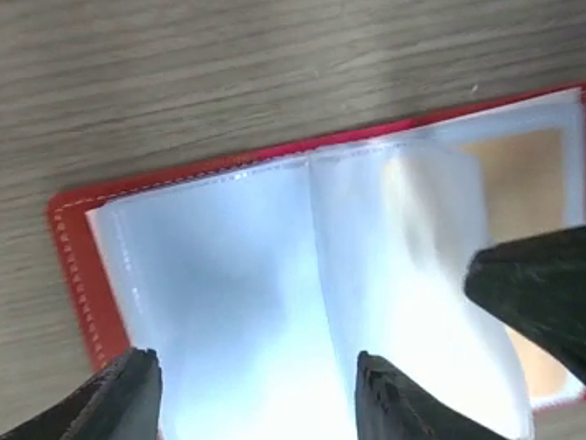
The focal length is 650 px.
<question>what's the forward distance to the red cover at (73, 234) from the fingertips along the gripper's pointing direction</question>
<answer>~4.3 cm</answer>
<question>How far left/right must the TCP travel to sit in line with the red cover?</question>
<answer>5.0 cm left</answer>
